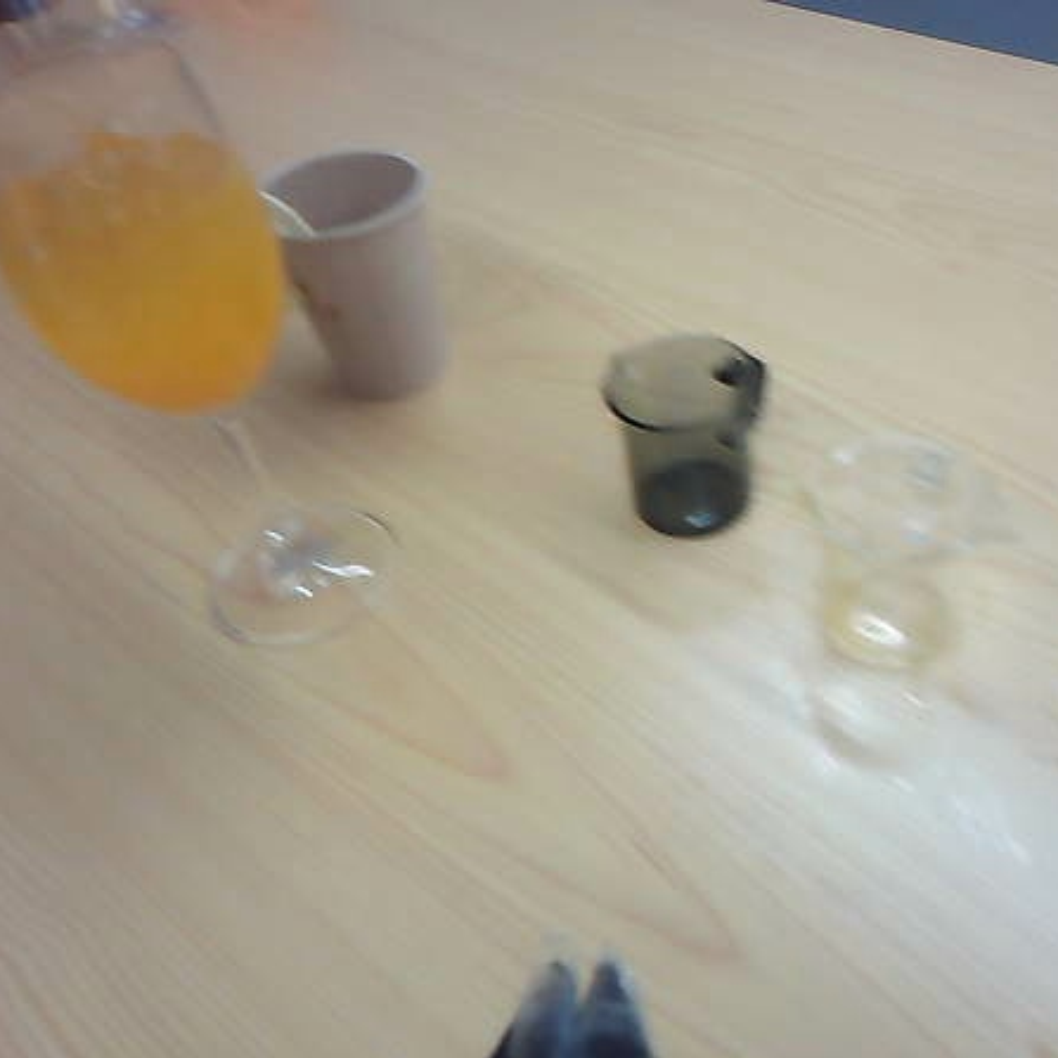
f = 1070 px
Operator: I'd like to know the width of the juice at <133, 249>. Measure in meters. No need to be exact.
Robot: Probably around 0.07 m.
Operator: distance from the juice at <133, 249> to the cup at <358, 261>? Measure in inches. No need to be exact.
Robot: About 6 in, straight-line.
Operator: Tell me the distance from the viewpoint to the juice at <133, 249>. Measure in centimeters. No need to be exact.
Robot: 30 cm from the camera.
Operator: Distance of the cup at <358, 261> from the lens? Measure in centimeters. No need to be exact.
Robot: Maybe 45 cm.
